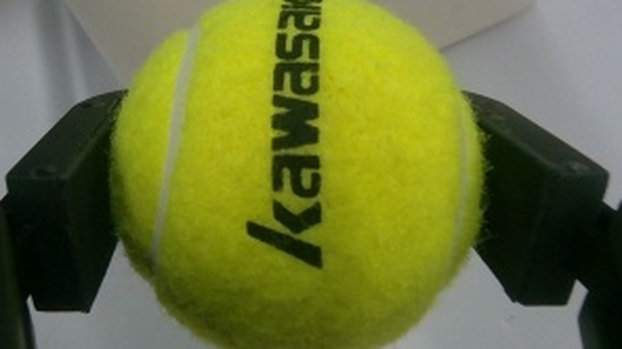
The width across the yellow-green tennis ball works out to 6.0 centimetres.
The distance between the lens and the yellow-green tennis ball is 6.5 centimetres.
